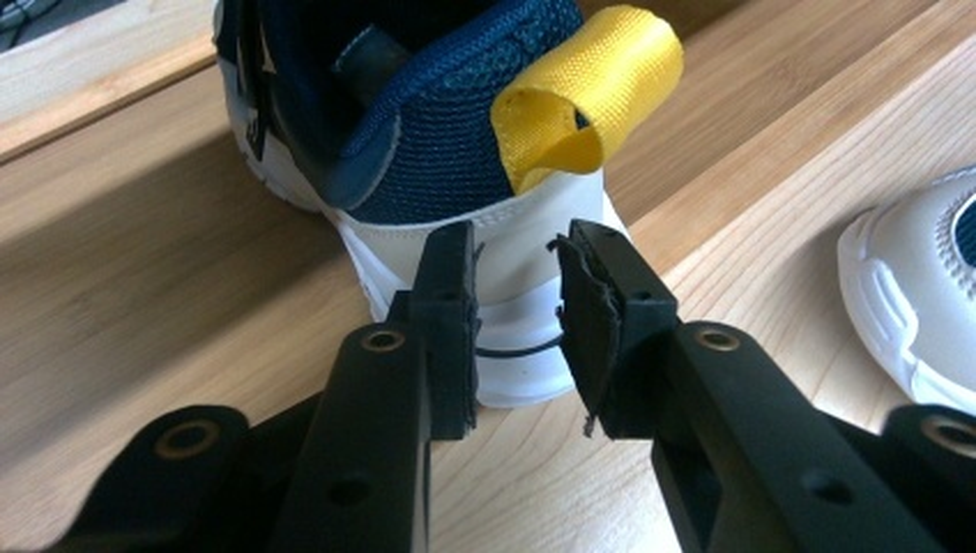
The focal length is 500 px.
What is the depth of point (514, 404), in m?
0.16
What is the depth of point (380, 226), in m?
0.13
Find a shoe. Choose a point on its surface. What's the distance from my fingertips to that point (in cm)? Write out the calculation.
Where the fingertips would meet: pixel (533, 305), depth ≈ 11.2 cm
Shoe: pixel (905, 247), depth ≈ 14.0 cm
Forward = object depth - fingertip depth = 14.0 - 11.2 = 2.8 cm
Right of the fingertips ≈ 10.8 cm
Down from the fingertips ≈ -1.5 cm
Total distance = sqrt(forward^2 + right^2 + down^2) = sqrt(2.8^2 + 10.8^2 + (-1.5)^2) = 11.3 cm
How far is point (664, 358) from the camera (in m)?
0.08
